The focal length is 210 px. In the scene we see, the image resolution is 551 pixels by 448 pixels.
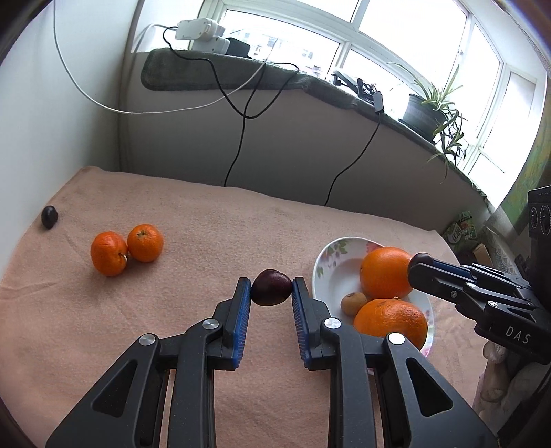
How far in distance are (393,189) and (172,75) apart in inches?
23.35

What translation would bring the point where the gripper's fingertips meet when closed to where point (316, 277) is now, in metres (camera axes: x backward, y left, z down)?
(-0.065, -0.044, 0.011)

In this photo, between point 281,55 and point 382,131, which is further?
point 281,55

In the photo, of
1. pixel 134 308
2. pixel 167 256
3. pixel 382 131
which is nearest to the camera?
pixel 134 308

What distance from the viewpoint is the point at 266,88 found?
32.3cm

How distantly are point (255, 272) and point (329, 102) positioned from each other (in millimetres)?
347

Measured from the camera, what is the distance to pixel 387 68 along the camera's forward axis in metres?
0.844

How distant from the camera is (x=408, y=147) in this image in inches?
16.89

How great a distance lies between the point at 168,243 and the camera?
0.206 m

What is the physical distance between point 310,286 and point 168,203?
7.79 inches

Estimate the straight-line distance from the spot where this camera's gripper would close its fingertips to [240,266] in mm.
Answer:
90

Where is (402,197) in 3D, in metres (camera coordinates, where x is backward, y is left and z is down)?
(-0.540, -0.388, -0.095)

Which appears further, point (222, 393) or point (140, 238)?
point (140, 238)

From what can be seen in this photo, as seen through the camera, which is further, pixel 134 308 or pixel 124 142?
pixel 124 142

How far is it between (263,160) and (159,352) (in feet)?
1.323

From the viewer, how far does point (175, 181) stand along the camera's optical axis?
0.284 metres

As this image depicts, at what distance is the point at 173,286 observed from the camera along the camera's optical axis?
17.5 centimetres

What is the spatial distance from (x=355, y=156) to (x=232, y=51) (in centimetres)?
35.2

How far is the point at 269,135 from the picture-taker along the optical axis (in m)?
0.384

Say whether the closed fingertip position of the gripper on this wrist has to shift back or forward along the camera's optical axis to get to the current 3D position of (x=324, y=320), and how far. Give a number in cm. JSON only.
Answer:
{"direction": "back", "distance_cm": 5.1}

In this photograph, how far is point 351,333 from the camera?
71 mm

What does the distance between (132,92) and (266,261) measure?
0.406 m

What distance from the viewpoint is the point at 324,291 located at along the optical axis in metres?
0.198

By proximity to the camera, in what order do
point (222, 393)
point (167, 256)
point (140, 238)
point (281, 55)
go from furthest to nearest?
1. point (281, 55)
2. point (167, 256)
3. point (140, 238)
4. point (222, 393)

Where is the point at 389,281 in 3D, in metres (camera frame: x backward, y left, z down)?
(-0.194, -0.124, 0.054)

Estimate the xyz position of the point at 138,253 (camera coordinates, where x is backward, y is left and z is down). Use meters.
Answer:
(-0.168, 0.123, 0.022)

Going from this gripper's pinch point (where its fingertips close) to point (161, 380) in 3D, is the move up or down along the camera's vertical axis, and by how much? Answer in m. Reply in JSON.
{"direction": "down", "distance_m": 0.021}
